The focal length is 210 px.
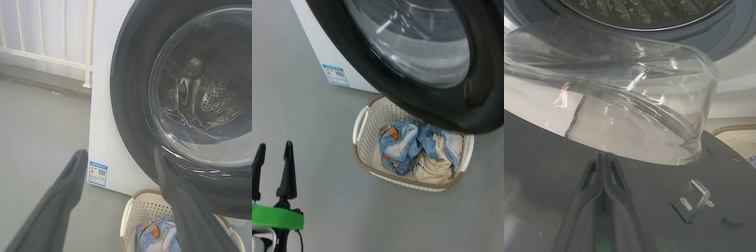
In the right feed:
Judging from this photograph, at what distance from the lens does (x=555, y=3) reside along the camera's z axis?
0.297 m

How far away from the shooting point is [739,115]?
545 millimetres

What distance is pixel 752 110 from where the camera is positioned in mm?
490

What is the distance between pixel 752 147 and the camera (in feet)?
1.540
